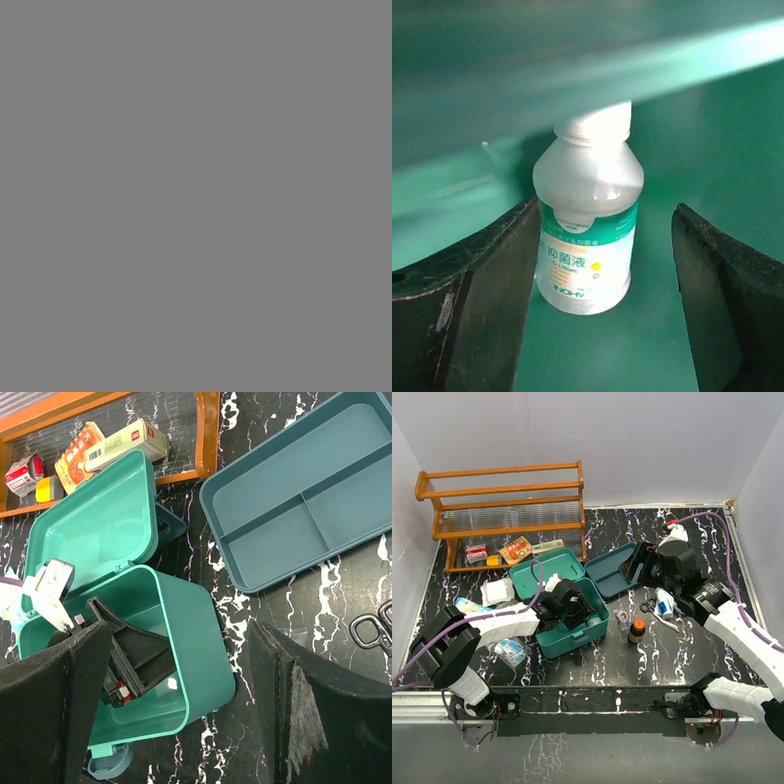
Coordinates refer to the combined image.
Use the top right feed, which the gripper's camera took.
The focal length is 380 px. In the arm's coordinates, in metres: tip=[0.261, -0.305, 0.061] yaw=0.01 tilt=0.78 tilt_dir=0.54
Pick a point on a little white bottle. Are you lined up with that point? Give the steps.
Little white bottle: at (588, 238)
Where the gripper would land if lowered straight down: (604, 211)
Gap right in the image ≈ -0.007 m
Gap up in the image ≈ -0.010 m
Image right, in the arm's axes = (cos(yaw), sin(yaw)) = (cos(0.01), sin(0.01)) = (1.000, 0.010)
Image up, in the arm's axes = (-sin(yaw), cos(yaw)) = (-0.010, 1.000)
Move = gap right × image right + gap up × image up = -0.007 × (1.000, 0.010) + (-0.010) × (-0.010, 1.000) = (-0.007, -0.010) m
Goal = tip + move = (0.261, -0.305) + (-0.007, -0.010) = (0.254, -0.315) m
Length of the move = √((-0.007)² + (-0.010)²) = 0.012 m
Lined up (within 0.02 m)? 0.012 < 0.02, so yes
